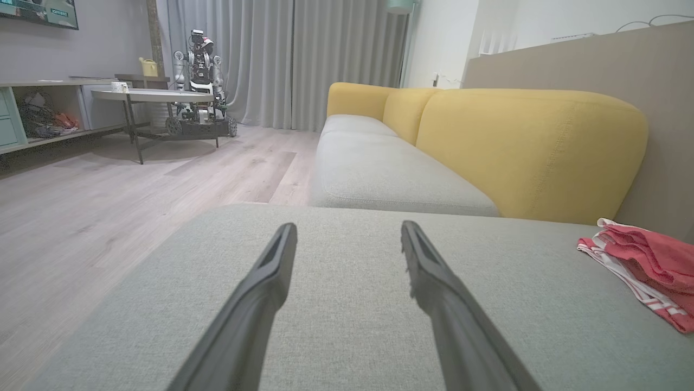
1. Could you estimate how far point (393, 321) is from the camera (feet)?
1.0
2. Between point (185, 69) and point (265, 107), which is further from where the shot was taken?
point (265, 107)
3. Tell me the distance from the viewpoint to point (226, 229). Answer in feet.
1.5
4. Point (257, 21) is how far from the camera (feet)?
11.0
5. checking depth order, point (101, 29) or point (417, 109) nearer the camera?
point (417, 109)
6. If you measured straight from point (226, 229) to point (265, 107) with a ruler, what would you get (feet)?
12.3
